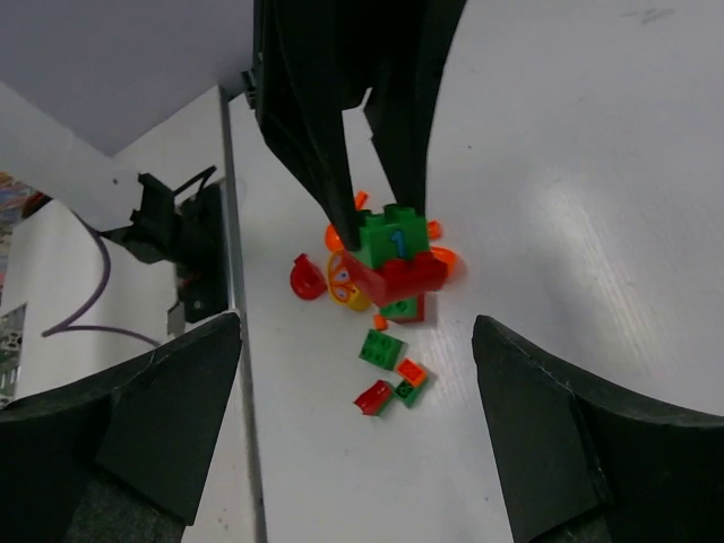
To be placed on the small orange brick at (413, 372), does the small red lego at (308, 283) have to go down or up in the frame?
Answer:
down
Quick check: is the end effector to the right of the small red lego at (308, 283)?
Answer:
Yes
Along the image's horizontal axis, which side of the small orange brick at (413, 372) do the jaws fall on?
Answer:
left
